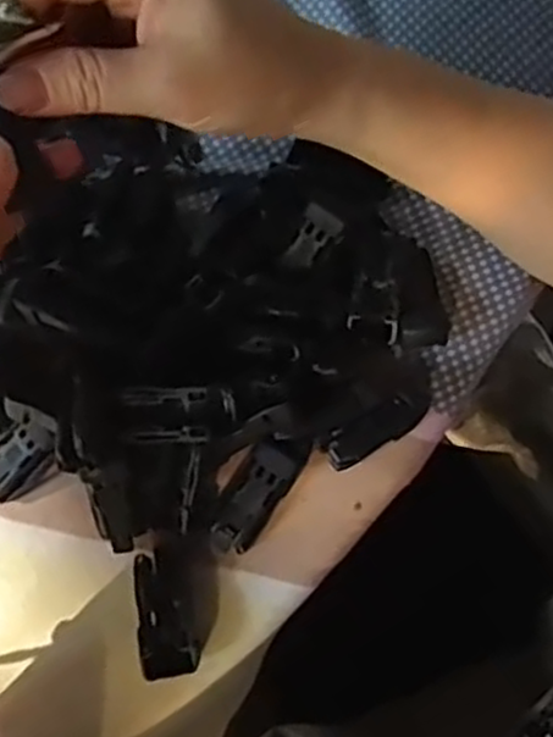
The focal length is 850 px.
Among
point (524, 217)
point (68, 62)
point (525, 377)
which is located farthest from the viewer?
point (525, 377)

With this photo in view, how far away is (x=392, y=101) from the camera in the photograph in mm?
299

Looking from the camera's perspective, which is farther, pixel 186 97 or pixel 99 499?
pixel 99 499

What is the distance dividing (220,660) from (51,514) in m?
0.090

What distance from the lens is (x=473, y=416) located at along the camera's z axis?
0.607 metres

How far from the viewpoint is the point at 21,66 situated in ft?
0.866

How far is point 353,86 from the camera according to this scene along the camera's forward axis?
29.2 centimetres

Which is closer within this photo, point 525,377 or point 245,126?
point 245,126

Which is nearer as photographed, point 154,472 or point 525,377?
point 154,472

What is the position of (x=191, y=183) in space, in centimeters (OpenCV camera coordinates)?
(-3.8, -8.6, 39.6)

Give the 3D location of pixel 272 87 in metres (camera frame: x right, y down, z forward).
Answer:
(-0.001, -0.092, 0.275)

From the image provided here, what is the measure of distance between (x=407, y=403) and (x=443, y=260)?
3.04 inches

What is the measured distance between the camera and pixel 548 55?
1.323ft

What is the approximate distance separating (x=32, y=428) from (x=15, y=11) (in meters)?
0.156

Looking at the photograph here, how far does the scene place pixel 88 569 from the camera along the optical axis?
1.160ft

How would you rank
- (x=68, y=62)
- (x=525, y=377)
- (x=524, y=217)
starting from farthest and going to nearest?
1. (x=525, y=377)
2. (x=524, y=217)
3. (x=68, y=62)

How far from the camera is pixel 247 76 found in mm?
272

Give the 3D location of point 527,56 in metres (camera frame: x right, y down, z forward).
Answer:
(0.124, -0.154, 0.403)

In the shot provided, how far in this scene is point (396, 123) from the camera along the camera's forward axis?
305mm

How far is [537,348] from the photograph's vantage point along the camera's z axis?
1.913 ft

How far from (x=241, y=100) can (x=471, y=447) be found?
1.377ft

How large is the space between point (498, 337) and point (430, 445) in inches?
2.27

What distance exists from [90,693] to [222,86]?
9.17 inches
